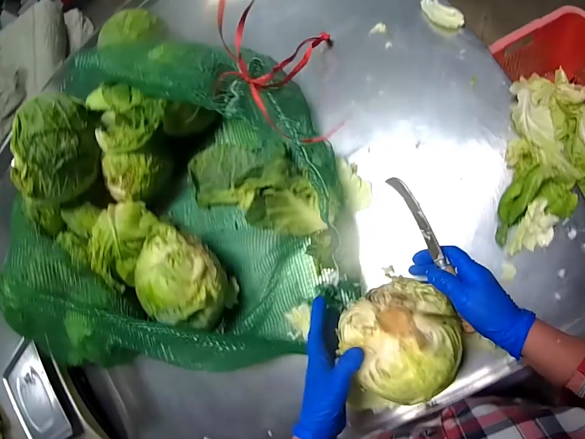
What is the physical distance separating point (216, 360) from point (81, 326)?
0.775 ft

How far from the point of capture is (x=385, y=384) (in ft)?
1.109

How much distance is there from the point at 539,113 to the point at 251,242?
18.49 inches

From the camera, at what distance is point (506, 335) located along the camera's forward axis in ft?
1.001

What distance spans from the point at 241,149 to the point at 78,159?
269 mm

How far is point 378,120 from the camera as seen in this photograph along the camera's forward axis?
521 mm

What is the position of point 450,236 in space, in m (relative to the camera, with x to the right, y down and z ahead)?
(0.208, 0.024, 0.458)

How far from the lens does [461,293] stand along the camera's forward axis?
0.341 meters

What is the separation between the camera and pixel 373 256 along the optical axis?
0.498 m

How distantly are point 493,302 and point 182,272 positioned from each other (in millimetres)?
383

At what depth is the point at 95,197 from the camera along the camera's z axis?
59.0 centimetres

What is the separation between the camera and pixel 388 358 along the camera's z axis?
33.6 cm

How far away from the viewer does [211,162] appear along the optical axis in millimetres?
585

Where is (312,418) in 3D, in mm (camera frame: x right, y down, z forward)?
(10, 214, 359)

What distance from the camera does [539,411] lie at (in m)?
0.204

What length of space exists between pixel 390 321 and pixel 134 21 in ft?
2.135

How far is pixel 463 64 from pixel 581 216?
0.289m

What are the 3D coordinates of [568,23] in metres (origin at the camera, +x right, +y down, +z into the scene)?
(0.608, -0.461, 0.583)
